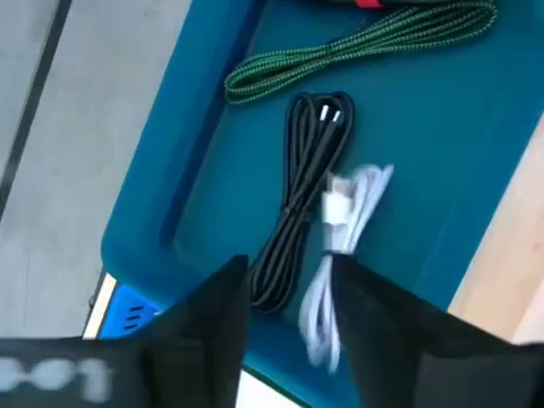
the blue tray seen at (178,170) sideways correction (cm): left 6.7
